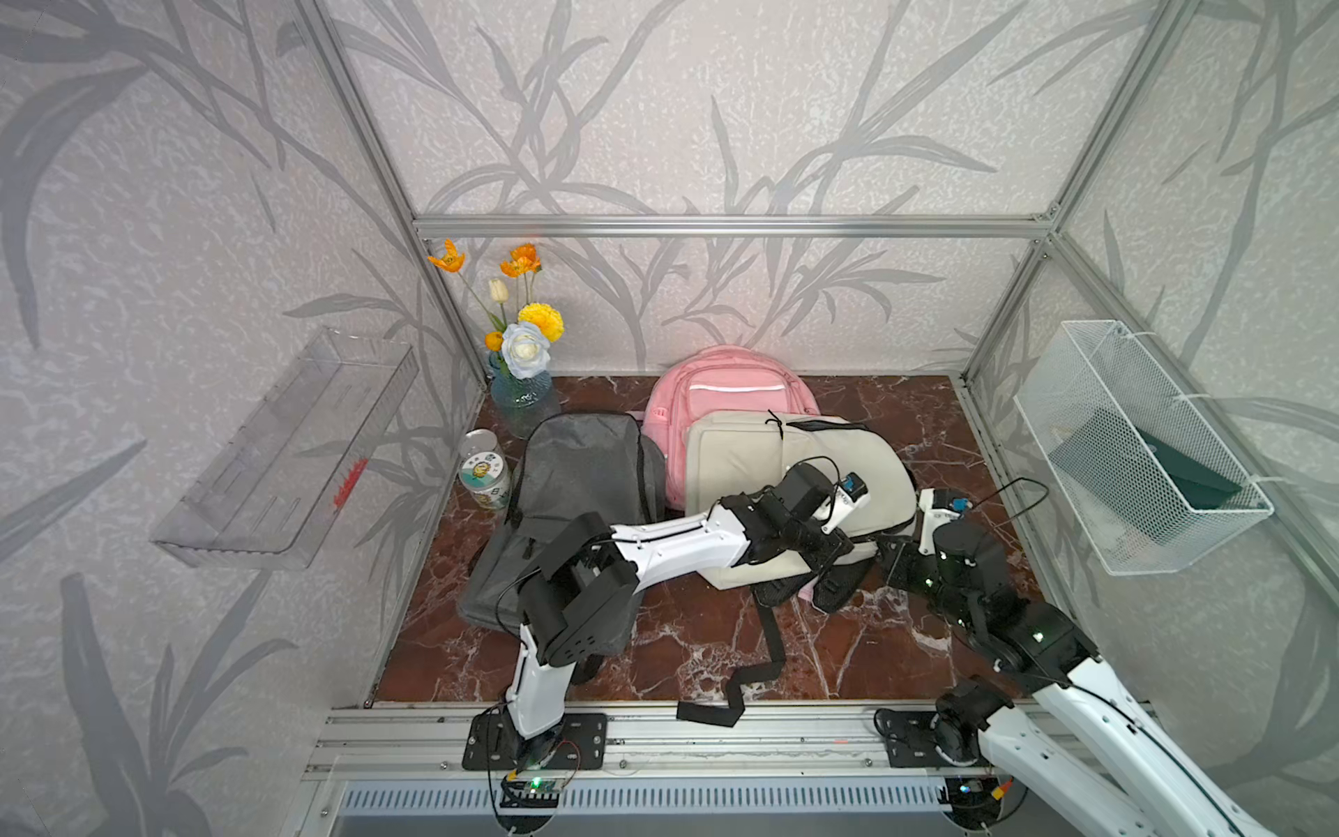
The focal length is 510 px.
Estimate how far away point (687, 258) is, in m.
1.047
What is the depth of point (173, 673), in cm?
55.4
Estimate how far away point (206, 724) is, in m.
0.590
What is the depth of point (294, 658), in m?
0.715
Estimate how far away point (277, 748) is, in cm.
69.0
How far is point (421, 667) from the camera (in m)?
0.827
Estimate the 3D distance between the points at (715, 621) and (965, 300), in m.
0.852
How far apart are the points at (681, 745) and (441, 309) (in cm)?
94.2
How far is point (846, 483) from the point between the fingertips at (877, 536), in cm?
10.7
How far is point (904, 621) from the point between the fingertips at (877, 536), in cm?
20.6
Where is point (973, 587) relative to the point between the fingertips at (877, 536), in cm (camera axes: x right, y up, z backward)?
3.1, -0.7, 21.4
